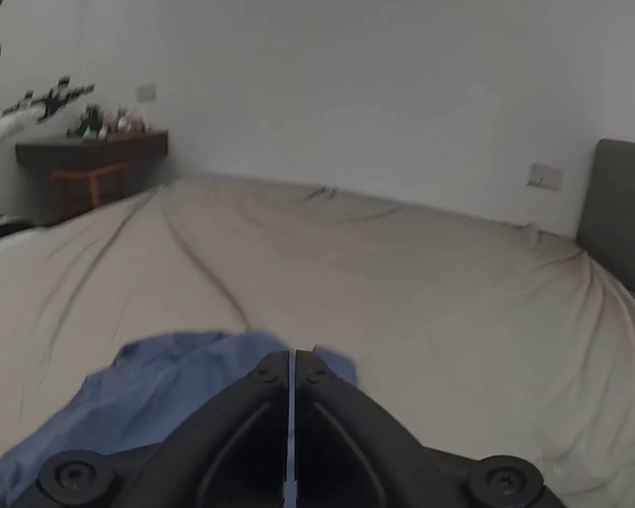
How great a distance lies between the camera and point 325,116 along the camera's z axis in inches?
51.97

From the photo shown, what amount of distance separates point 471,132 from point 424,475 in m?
1.423

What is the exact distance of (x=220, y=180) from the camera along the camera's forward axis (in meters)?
1.444

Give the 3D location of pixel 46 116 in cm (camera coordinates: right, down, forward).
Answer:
(-119.1, -57.6, 89.2)

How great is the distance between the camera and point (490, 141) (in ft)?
3.826

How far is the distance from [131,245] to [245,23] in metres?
1.227

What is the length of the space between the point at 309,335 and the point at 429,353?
216mm

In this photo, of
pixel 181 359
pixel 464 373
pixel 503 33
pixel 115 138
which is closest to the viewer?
pixel 181 359

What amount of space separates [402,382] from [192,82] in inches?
66.55

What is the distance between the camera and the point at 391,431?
0.224 ft

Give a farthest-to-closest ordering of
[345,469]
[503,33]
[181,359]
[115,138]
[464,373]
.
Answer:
[115,138]
[503,33]
[464,373]
[181,359]
[345,469]

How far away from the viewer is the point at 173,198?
1148mm

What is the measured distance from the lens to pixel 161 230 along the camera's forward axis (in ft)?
2.837

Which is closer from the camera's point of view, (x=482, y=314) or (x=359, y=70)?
(x=482, y=314)

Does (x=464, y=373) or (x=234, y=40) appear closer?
(x=464, y=373)

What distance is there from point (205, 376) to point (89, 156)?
4.223 feet

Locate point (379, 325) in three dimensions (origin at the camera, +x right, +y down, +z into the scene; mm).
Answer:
(118, 138, 572)

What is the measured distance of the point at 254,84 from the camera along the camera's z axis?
4.370ft

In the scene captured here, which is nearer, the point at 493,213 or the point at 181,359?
the point at 181,359

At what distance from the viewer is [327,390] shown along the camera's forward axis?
0.089 meters

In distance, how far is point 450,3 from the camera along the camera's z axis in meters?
0.951

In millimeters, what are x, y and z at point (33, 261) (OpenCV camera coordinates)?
(-752, 43, 582)

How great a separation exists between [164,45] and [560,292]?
7.076ft
